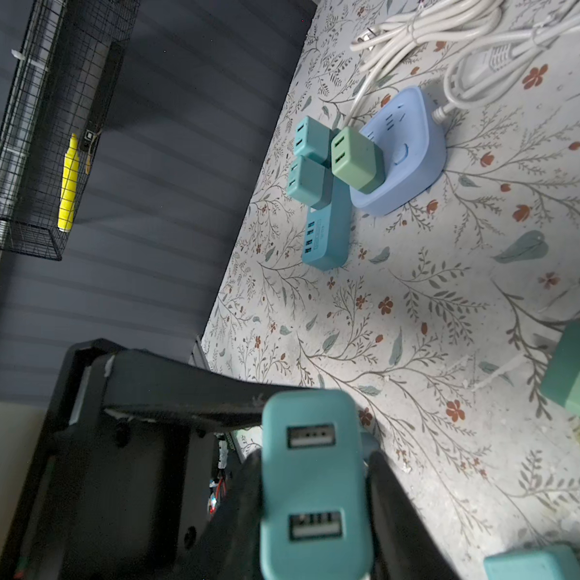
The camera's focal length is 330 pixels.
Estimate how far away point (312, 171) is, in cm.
35.9
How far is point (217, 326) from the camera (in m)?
0.660
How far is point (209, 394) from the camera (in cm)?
11.2
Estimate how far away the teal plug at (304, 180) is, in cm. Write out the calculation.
Real span ≈ 5.0 cm
Edges: (289, 173), (331, 193)
Span in pixels = √((331 − 289)² + (193 − 173)²) = 47 px
Distance from the camera = focal length × real span / span in pixels = 330 × 5.0 / 47 = 35.1 cm
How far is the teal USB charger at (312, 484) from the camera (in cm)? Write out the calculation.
Real span ≈ 2.4 cm
Edges: (262, 484), (364, 484)
Span in pixels = 364 − 262 = 102 px
Distance from the camera = focal length × real span / span in pixels = 330 × 2.4 / 102 = 7.8 cm
